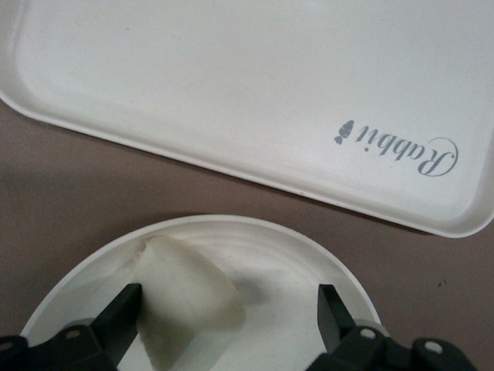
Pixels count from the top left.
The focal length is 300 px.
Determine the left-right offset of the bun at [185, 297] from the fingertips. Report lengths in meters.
Left 0.017 meters.
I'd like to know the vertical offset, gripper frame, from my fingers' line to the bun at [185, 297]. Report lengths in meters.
Up 0.018 meters.
